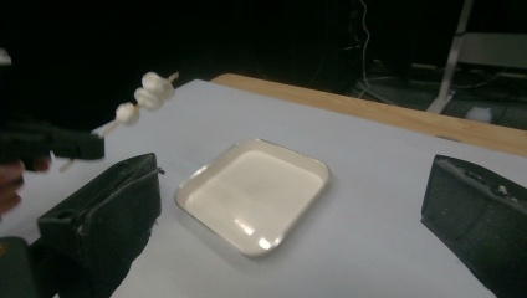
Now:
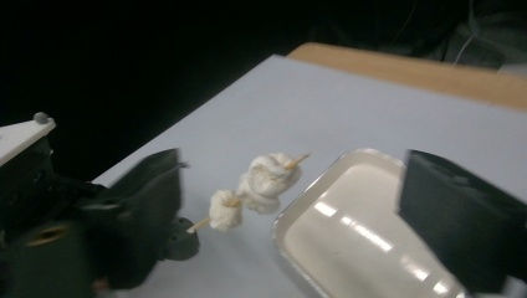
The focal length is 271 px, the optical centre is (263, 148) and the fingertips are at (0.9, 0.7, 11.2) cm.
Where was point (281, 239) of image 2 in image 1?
[183, 202]
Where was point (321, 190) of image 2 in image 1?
[217, 169]
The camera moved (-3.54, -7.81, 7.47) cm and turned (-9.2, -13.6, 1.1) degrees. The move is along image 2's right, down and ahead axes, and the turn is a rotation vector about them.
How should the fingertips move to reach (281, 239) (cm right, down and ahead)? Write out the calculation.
Match in image 1: (183, 202)
Lens distortion: small
Without the rotation = (183, 202) rotated by (9.2, 13.6, -1.1) degrees = (251, 157)
Disparity in y = 157 - 239 = -82 px
Pixels from centre = 157 - 148 = 9 px
Depth = (focal length × move down - pixels from centre × move ahead) / disparity = (271 × (-7.81) - 9 × 7.47) / (-82) = (-2116.51 - 67.23) / (-82) = -2183.74 / (-82) = 26.6 cm
Right of the camera = (x - centre x) × depth / focal length = (281 - 263) × 26.6 / 271 = 1.8 cm
Down from the camera = (y - centre y) × depth / focal length = (239 - 148) × 26.6 / 271 = 8.9 cm
Offset = (right, down, depth) - fingertips = (1.8, 8.9, 26.6) - (0.9, 0.7, 11.2) = (0.9, 8.2, 15.4) cm
Between the fingers? no
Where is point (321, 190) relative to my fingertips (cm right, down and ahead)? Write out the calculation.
Match in image 1: (217, 169)
Lens distortion: small
Without the rotation = (217, 169) rotated by (9.2, 13.6, -1.1) degrees = (282, 125)
Disparity in y = 125 - 190 = -65 px
Pixels from centre = 125 - 148 = -23 px
Depth = (focal length × move down - pixels from centre × move ahead) / disparity = (271 × (-7.81) - (-23) × 7.47) / (-65) = (-2116.51 - (-171.81)) / (-65) = -1944.7 / (-65) = 29.9 cm
Right of the camera = (x - centre x) × depth / focal length = (321 - 263) × 29.9 / 271 = 6.4 cm
Down from the camera = (y - centre y) × depth / focal length = (190 - 148) × 29.9 / 271 = 4.6 cm
Offset = (right, down, depth) - fingertips = (6.4, 4.6, 29.9) - (0.9, 0.7, 11.2) = (5.5, 3.9, 18.7) cm
Between the fingers? no
